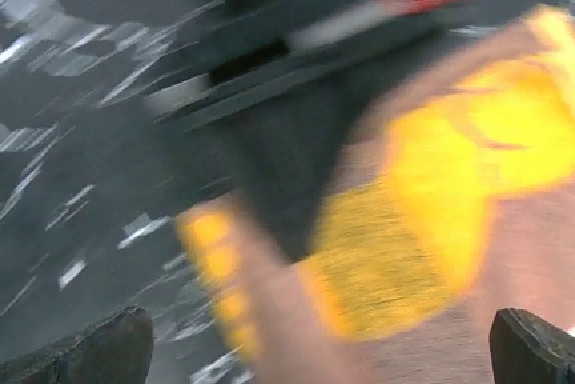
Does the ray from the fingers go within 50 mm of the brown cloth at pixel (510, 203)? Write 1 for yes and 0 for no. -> 0
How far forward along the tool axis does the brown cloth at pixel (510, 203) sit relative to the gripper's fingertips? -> Approximately 105 mm
